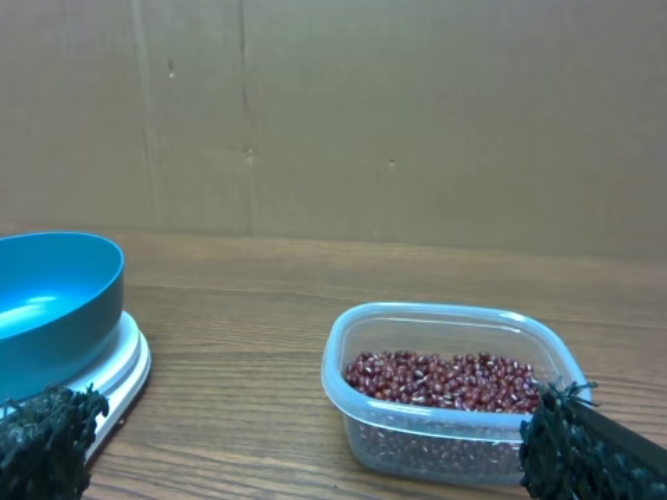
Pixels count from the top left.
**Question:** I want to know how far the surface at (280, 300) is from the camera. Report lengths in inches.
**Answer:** Roughly 19.4 inches from the viewpoint.

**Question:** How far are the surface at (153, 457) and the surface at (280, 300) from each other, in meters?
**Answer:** About 0.218 meters.

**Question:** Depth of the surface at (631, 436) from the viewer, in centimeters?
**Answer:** I'd estimate 7.4 centimeters.

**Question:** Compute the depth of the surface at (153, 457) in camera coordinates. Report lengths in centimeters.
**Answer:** It's about 30.3 centimeters away.

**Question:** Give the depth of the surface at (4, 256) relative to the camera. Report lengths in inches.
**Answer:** The depth is 14.7 inches.

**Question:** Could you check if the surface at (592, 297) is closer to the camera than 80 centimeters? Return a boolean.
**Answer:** True

